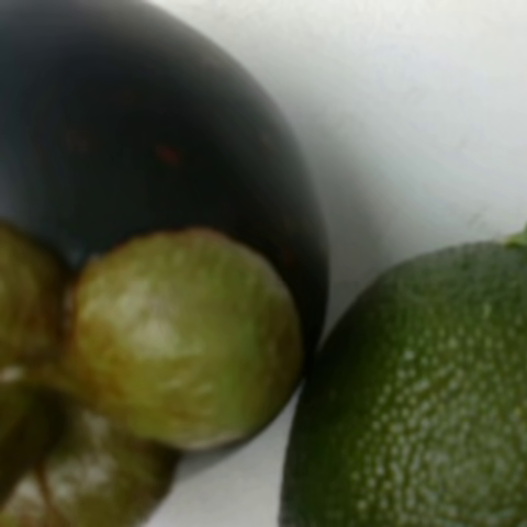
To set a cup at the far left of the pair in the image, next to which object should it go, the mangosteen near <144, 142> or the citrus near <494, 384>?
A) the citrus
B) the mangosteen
B)
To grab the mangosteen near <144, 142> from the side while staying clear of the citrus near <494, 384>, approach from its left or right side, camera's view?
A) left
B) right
A)
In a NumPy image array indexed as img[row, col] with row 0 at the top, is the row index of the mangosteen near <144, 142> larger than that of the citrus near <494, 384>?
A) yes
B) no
B)
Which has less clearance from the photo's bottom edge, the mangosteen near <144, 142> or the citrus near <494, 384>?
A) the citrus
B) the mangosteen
A)
